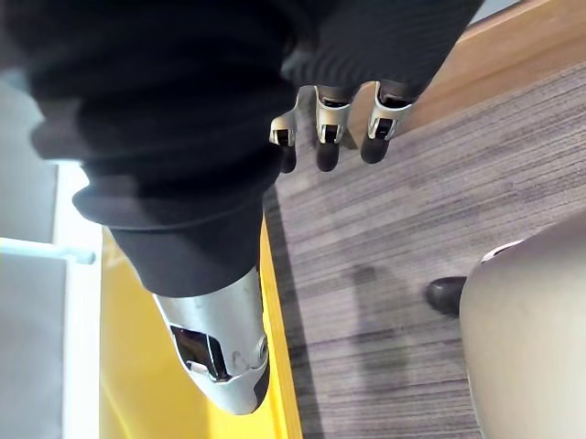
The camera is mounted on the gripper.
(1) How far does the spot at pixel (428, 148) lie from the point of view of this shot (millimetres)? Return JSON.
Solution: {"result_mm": 616}
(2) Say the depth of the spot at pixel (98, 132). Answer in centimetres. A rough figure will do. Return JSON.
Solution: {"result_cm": 4}
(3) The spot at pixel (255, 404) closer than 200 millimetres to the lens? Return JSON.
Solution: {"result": true}
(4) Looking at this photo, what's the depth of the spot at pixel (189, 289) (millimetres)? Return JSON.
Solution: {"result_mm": 74}
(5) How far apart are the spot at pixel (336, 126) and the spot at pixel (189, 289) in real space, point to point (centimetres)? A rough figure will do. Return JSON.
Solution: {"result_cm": 13}
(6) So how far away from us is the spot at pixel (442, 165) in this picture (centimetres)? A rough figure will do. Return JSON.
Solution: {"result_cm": 60}
